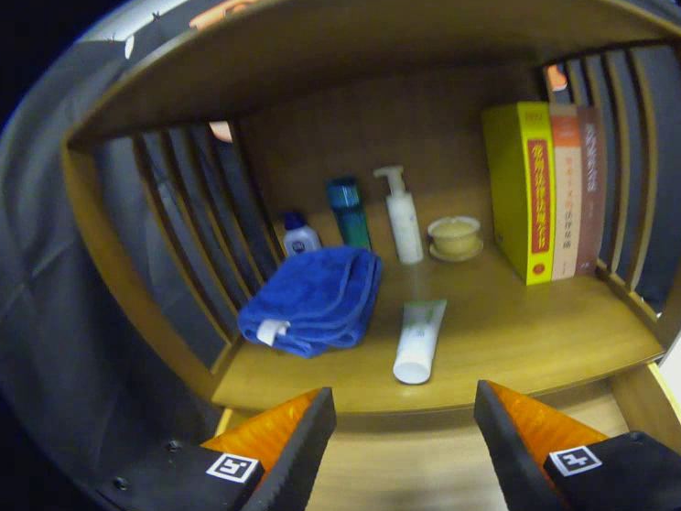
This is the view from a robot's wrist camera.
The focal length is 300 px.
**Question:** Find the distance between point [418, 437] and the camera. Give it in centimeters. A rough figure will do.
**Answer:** Its depth is about 31 centimeters.

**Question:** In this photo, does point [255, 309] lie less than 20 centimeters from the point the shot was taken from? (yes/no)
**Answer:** No

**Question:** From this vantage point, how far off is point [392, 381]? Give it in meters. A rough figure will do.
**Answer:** Roughly 0.30 meters from the viewpoint.

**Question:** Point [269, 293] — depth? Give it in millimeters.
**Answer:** Roughly 418 millimeters from the viewpoint.

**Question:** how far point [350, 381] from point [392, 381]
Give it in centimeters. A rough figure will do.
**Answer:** My estimate is 5 centimeters.

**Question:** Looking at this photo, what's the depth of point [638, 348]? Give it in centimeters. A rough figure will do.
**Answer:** Estimated at 19 centimeters.

